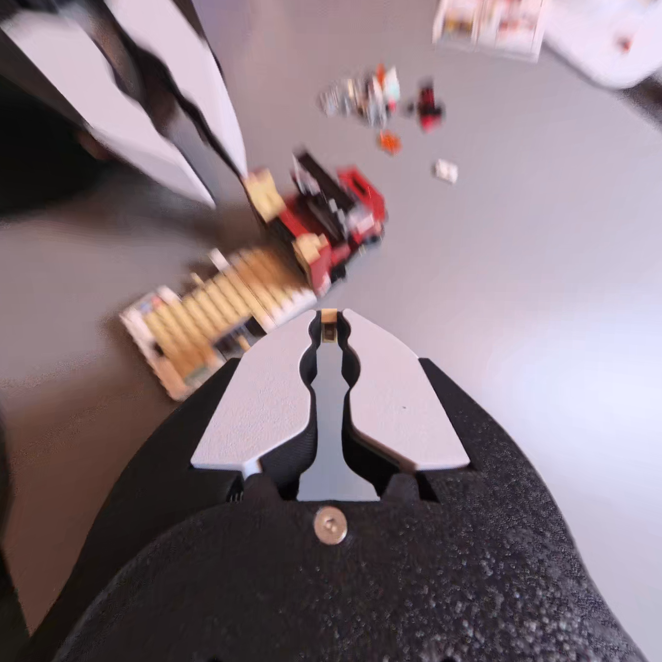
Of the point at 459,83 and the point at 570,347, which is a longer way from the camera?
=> The point at 459,83
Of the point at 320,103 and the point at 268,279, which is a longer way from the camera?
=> The point at 320,103
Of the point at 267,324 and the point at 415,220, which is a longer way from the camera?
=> The point at 415,220
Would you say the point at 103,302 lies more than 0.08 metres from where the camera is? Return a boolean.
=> True
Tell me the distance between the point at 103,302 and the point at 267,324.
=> Roughly 0.126 metres
